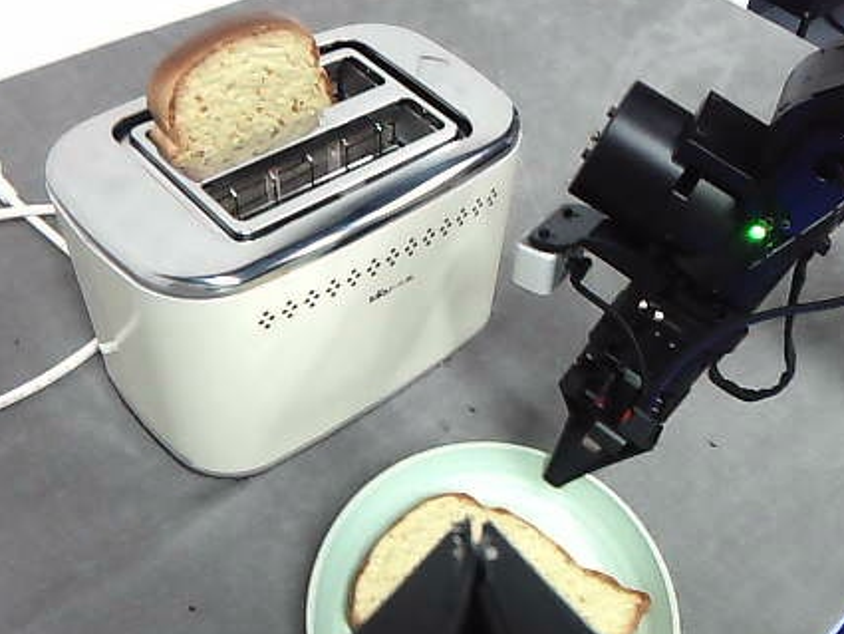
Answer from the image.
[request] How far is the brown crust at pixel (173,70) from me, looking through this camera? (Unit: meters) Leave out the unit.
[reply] 0.460
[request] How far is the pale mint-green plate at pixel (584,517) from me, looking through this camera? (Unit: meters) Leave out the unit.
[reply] 0.552
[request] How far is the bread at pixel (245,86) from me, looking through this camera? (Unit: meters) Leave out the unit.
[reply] 0.486
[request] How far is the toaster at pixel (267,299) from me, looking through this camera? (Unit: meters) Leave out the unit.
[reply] 0.441
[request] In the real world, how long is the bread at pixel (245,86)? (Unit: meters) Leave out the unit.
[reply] 0.100
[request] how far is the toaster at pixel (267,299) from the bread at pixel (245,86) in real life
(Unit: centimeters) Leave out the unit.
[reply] 12.8
